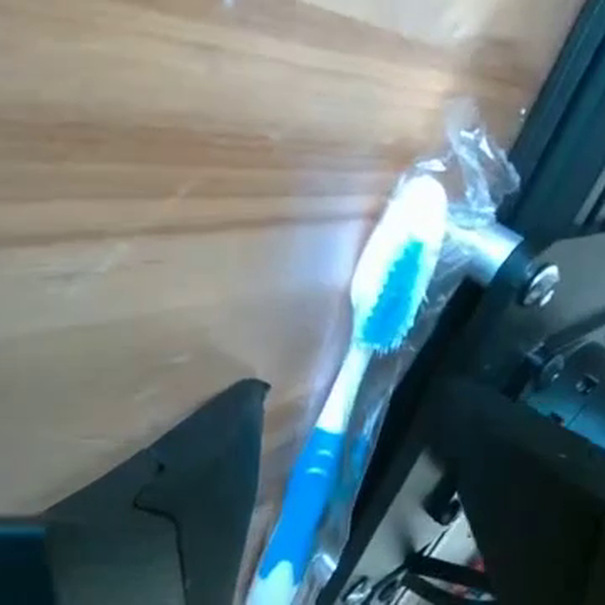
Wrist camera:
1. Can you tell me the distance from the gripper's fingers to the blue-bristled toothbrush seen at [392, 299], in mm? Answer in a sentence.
Measured at the fingertips, my distance to the blue-bristled toothbrush seen at [392, 299] is 20 mm.
